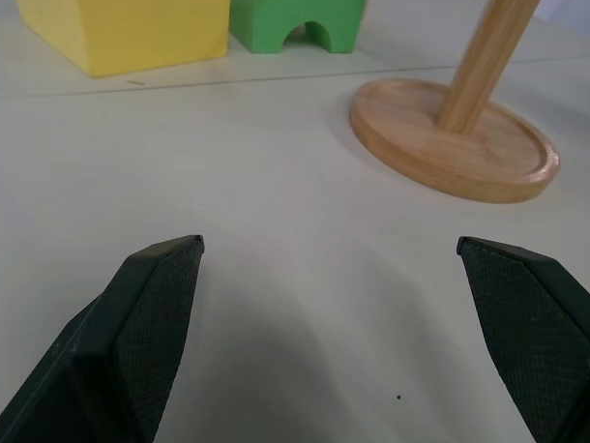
Query: Find the real distance, not the image one, between the point at (x=479, y=176) and the point at (x=356, y=45).
Result: 207 millimetres
Query: How far does the camera sit from the point at (x=437, y=187)?
Result: 196 millimetres
Query: Guess how far the point at (x=288, y=272) is from the lens.
Result: 139 millimetres
Query: Looking from the camera, how much further away is the point at (x=479, y=176) than the point at (x=366, y=421)?
Result: 90 millimetres
